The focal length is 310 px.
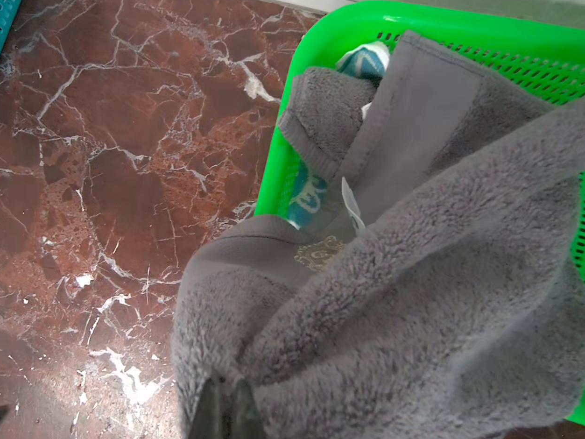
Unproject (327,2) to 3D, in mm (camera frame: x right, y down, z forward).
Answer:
(37, -243, 390)

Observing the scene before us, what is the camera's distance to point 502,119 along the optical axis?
0.303 metres

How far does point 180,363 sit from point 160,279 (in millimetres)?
254

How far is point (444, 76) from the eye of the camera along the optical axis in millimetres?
295

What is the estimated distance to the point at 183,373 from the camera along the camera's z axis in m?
0.109

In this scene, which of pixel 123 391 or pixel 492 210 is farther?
pixel 123 391

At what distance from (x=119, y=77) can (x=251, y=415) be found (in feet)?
1.330

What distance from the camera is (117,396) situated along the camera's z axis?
32.5 centimetres

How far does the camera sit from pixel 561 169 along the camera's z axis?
15.8 cm

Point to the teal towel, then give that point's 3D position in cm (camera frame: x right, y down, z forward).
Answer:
[306, 194], at (0.9, -2.1, 30.4)

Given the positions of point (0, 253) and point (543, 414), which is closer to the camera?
point (543, 414)

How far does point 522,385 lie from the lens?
0.585ft

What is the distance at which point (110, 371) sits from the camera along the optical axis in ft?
1.070

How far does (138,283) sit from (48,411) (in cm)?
17.2

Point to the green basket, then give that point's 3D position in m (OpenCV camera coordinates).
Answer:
(465,25), at (0.134, -0.147, 0.290)

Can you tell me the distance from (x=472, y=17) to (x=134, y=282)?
396 millimetres

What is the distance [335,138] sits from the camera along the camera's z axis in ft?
0.937

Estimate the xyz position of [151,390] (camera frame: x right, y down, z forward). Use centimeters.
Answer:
(-15.8, 18.0, 33.0)

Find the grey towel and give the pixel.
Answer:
(416, 293)

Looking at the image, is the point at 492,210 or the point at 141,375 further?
the point at 141,375
